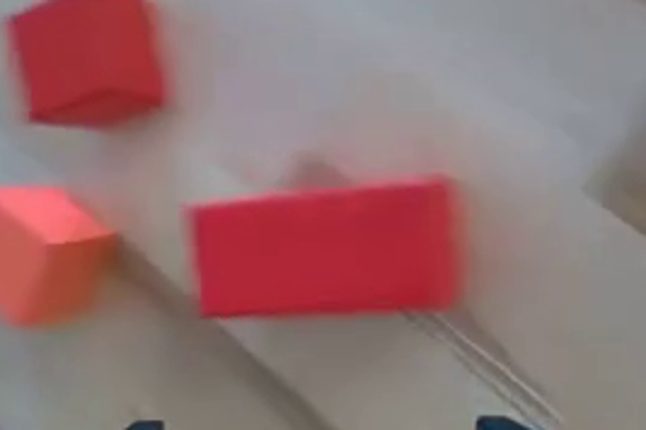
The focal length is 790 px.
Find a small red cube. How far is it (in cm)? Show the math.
Location: (85, 54)
Edge pixels: (15, 71), (160, 43)
Apparent size = √((160 − 15)² + (71 − 43)²) = 148 px
Real size ≈ 4.1 cm
Depth = focal length × real size / apparent size = 790 × 4.1 / 148 = 21.9 cm
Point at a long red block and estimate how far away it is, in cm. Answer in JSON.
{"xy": [325, 247], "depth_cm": 18.2}
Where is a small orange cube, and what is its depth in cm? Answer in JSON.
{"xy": [37, 254], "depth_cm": 22.0}
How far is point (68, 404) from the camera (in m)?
0.261
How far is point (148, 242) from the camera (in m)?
0.236
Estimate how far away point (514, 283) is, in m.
0.191
